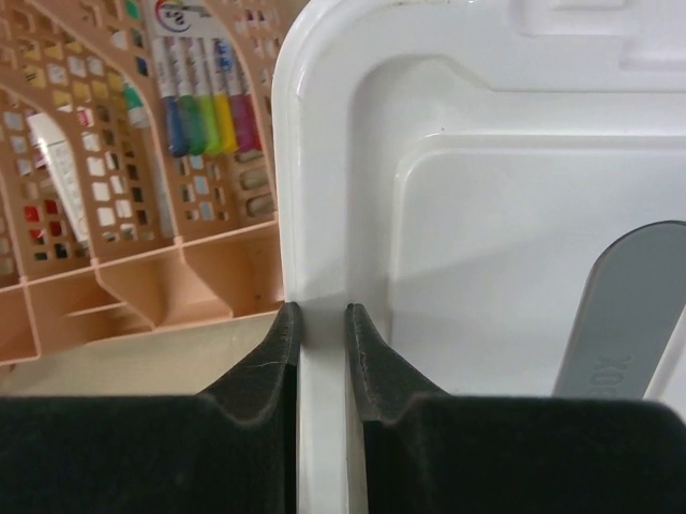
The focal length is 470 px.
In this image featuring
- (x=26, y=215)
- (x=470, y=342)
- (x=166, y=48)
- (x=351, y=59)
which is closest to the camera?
(x=351, y=59)

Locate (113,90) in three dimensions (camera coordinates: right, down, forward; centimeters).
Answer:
(-20.1, -14.5, 40.0)

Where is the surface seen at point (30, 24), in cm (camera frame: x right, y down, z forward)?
(-22.9, -17.1, 33.4)

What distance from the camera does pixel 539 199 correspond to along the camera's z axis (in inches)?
4.91

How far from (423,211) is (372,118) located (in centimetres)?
2.8

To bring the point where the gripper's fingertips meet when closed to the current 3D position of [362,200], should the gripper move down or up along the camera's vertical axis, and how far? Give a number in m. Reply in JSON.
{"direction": "up", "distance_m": 0.033}

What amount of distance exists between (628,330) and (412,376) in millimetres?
93

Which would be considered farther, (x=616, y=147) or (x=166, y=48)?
(x=166, y=48)

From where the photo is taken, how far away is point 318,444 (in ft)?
0.513

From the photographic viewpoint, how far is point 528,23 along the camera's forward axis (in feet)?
0.345

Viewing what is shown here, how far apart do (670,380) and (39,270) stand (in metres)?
0.432

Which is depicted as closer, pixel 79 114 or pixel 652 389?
pixel 652 389

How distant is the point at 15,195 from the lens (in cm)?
37.8

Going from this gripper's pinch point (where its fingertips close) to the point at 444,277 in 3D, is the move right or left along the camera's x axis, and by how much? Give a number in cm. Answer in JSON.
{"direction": "right", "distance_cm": 3.5}

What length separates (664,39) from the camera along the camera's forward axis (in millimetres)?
108

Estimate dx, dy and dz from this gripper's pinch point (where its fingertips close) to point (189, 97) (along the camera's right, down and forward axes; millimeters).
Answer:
(-104, -131, 179)

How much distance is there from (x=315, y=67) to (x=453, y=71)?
0.033 meters

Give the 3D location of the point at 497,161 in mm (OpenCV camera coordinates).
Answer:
(40, -25, 121)

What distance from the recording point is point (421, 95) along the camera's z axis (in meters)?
0.116

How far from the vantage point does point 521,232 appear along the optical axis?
128 millimetres

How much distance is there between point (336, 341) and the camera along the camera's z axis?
0.142 meters

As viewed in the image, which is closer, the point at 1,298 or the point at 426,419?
the point at 426,419

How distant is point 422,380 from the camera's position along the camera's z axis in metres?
0.086

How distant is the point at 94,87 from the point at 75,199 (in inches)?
3.79

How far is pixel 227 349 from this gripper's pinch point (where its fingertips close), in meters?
0.293

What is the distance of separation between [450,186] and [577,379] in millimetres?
82

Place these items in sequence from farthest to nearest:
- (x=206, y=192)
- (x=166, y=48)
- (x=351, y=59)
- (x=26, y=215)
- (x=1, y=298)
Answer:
(x=1, y=298) → (x=26, y=215) → (x=206, y=192) → (x=166, y=48) → (x=351, y=59)
